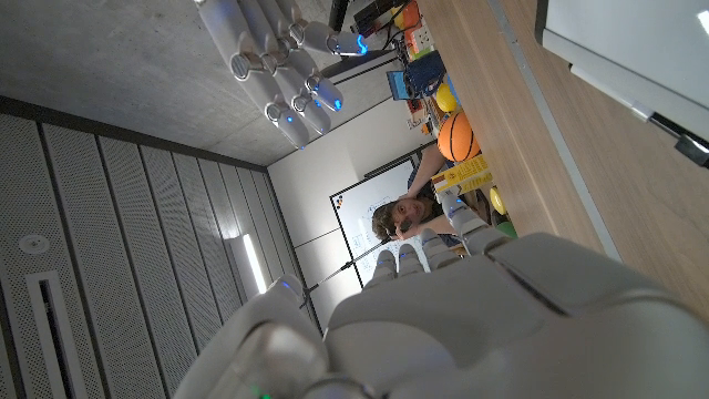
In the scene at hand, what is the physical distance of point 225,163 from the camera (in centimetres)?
212.7

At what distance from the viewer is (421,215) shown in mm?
1174

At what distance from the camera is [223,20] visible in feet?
0.484

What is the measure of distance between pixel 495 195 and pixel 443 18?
0.386 meters

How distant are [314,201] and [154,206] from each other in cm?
131.4

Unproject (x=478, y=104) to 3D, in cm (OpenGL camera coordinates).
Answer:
(22.1, 17.7, -44.3)

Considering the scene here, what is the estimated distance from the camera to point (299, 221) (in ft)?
8.359

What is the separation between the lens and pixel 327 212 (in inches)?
97.56

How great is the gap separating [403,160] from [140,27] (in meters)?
1.614

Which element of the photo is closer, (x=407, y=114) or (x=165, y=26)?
(x=165, y=26)

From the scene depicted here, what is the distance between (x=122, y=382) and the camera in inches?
40.84

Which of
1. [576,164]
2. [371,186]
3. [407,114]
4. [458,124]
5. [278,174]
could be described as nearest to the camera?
[576,164]

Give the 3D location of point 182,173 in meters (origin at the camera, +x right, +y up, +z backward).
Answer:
(-1.206, 0.245, -1.707)

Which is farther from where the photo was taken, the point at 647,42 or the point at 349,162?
the point at 349,162

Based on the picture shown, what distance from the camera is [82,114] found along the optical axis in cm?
125.3

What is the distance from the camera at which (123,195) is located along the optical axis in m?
1.319

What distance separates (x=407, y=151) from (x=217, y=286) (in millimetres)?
1846

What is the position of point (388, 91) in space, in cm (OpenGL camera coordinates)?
(29.9, 101.5, -225.2)

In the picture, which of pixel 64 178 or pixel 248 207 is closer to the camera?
pixel 64 178

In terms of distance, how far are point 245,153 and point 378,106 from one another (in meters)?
1.315

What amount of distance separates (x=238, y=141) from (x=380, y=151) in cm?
125.5

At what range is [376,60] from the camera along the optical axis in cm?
80.0

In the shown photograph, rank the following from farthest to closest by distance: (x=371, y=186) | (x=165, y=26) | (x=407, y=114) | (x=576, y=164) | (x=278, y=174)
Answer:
(x=278, y=174) > (x=407, y=114) > (x=371, y=186) > (x=165, y=26) > (x=576, y=164)
